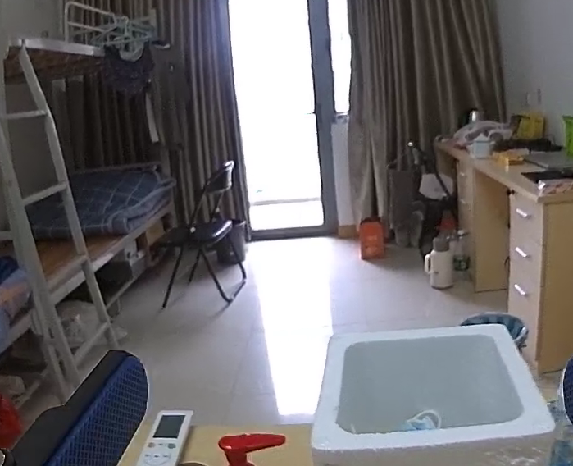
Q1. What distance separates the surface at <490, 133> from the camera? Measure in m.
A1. 2.667 metres.

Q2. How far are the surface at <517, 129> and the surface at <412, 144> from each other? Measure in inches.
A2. 30.2 inches.

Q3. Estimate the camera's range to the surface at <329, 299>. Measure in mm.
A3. 2733 millimetres.

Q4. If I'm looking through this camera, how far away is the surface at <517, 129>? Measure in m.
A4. 2.642 metres.

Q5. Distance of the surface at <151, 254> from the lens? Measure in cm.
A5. 328.4 centimetres.

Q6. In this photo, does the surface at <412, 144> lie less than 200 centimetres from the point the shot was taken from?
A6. No.

